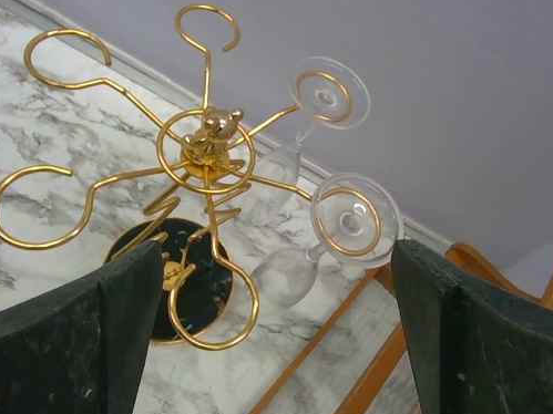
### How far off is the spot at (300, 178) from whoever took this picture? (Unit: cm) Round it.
The camera is 67 cm from the spot at (300, 178).

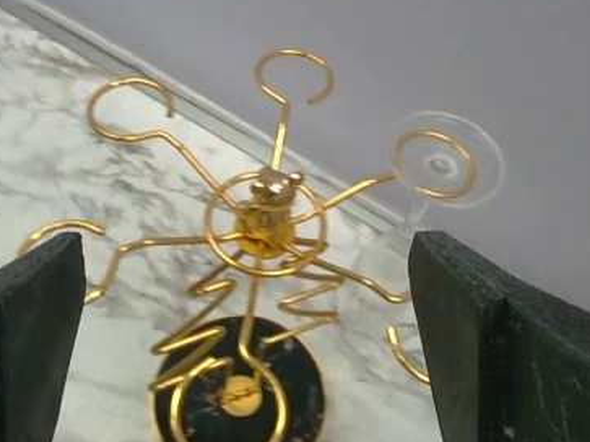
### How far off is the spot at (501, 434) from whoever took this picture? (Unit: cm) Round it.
The camera is 10 cm from the spot at (501, 434).

